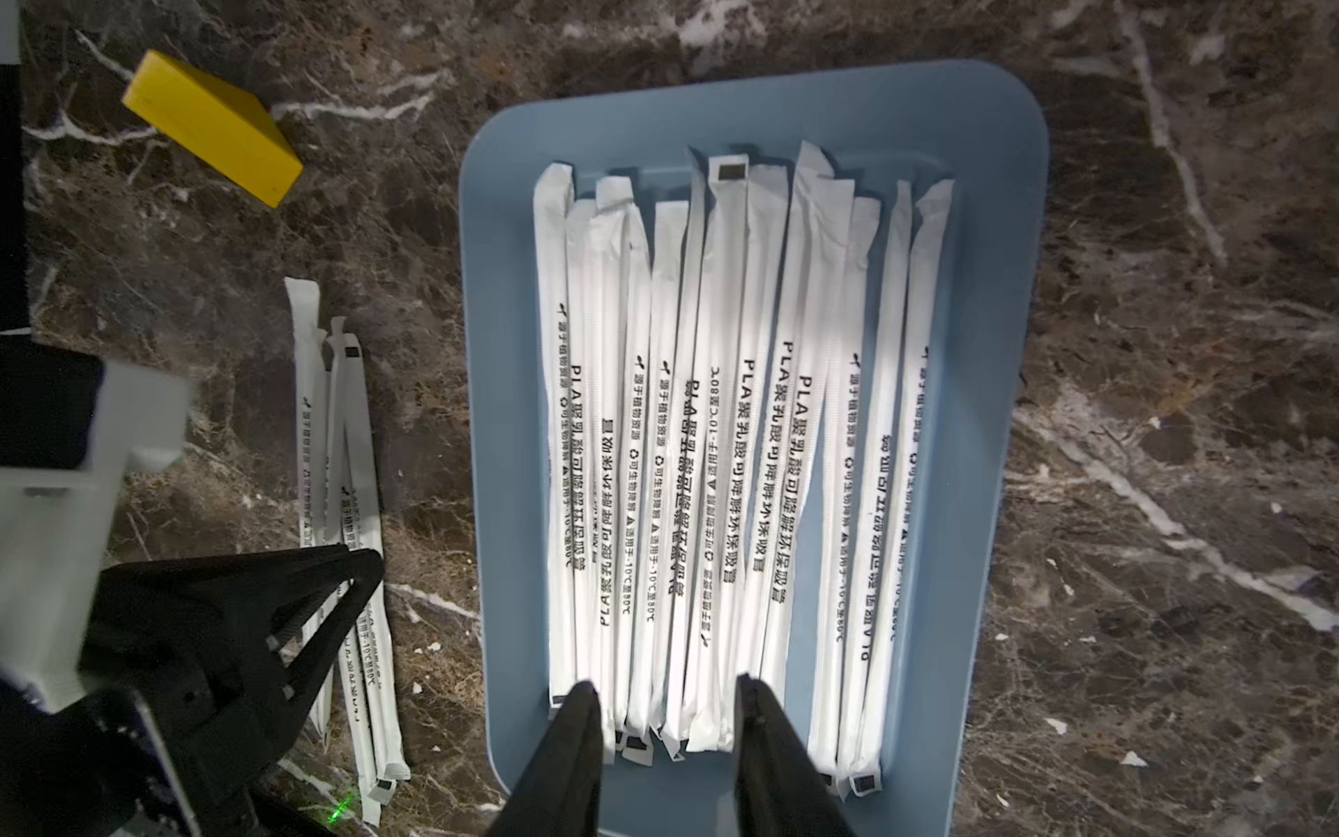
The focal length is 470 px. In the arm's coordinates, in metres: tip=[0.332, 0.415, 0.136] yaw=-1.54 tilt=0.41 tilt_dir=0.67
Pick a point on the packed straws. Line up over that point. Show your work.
Packed straws: at (724, 436)
Spot straight below the gripper: (730, 522)
Error right in the image ≈ -0.003 m
Error up in the image ≈ 0.035 m
Image right, in the arm's axes = (cos(yaw), sin(yaw)) = (cos(-1.54), sin(-1.54)) = (0.031, -1.000)
Image up, in the arm's axes = (-sin(yaw), cos(yaw)) = (1.000, 0.031)
Move = error right * image right + error up * image up = -0.003 * (0.031, -1.000) + 0.035 * (1.000, 0.031) = (0.035, 0.004) m
Target = tip + move = (0.332, 0.415) + (0.035, 0.004) = (0.367, 0.419) m
Length of the move = sqrt(0.035^2 + 0.004^2) = 0.035 m
Lined up before the move (within 0.02 m)? 0.035 >= 0.02, so no
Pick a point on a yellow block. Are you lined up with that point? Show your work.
Yellow block: at (209, 127)
Spot straight below the gripper: (730, 522)
Error right in the image ≈ -0.237 m
Error up in the image ≈ 0.159 m
Image right, in the arm's axes = (cos(yaw), sin(yaw)) = (cos(-1.54), sin(-1.54)) = (0.031, -1.000)
Image up, in the arm's axes = (-sin(yaw), cos(yaw)) = (1.000, 0.031)
Move = error right * image right + error up * image up = -0.237 * (0.031, -1.000) + 0.159 * (1.000, 0.031) = (0.152, 0.242) m
Target = tip + move = (0.332, 0.415) + (0.152, 0.242) = (0.484, 0.657) m
Length of the move = sqrt(0.152^2 + 0.242^2) = 0.286 m
Lined up (within 0.02 m)? 0.286 >= 0.02, so no
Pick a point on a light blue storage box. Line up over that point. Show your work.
Light blue storage box: at (797, 109)
Spot straight below the gripper: (730, 522)
Error right in the image ≈ 0.020 m
Error up in the image ≈ 0.139 m
Image right, in the arm's axes = (cos(yaw), sin(yaw)) = (cos(-1.54), sin(-1.54)) = (0.031, -1.000)
Image up, in the arm's axes = (-sin(yaw), cos(yaw)) = (1.000, 0.031)
Move = error right * image right + error up * image up = 0.020 * (0.031, -1.000) + 0.139 * (1.000, 0.031) = (0.140, -0.016) m
Target = tip + move = (0.332, 0.415) + (0.140, -0.016) = (0.472, 0.399) m
Length of the move = sqrt(0.140^2 + (-0.016)^2) = 0.141 m
Lined up before the move (within 0.02 m)? 0.141 >= 0.02, so no
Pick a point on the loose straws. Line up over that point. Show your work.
Loose straws: at (341, 471)
Spot straight below the gripper: (730, 522)
Error right in the image ≈ -0.210 m
Error up in the image ≈ 0.006 m
Image right, in the arm's axes = (cos(yaw), sin(yaw)) = (cos(-1.54), sin(-1.54)) = (0.031, -1.000)
Image up, in the arm's axes = (-sin(yaw), cos(yaw)) = (1.000, 0.031)
Move = error right * image right + error up * image up = -0.210 * (0.031, -1.000) + 0.006 * (1.000, 0.031) = (-0.001, 0.210) m
Target = tip + move = (0.332, 0.415) + (-0.001, 0.210) = (0.331, 0.625) m
Length of the move = sqrt((-0.001)^2 + 0.210^2) = 0.210 m
Lined up before the move (within 0.02 m)? 0.210 >= 0.02, so no
